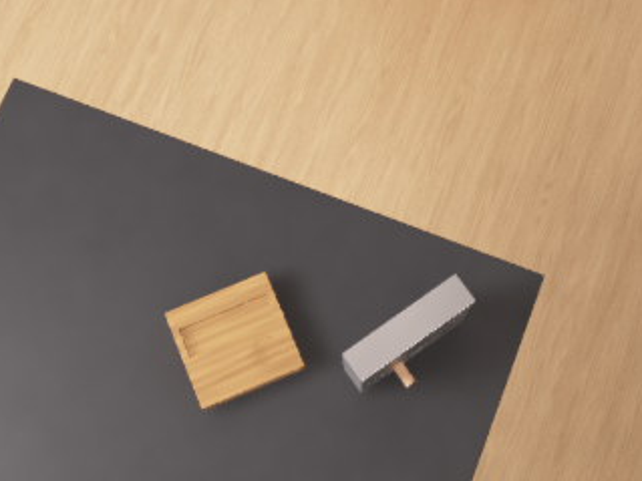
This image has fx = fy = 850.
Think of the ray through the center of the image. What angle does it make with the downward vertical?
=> 16°
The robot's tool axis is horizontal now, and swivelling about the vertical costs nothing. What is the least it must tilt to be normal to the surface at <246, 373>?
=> 90°
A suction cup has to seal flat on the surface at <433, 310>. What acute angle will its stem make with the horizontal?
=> 89°
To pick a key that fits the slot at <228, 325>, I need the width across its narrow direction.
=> 3 cm
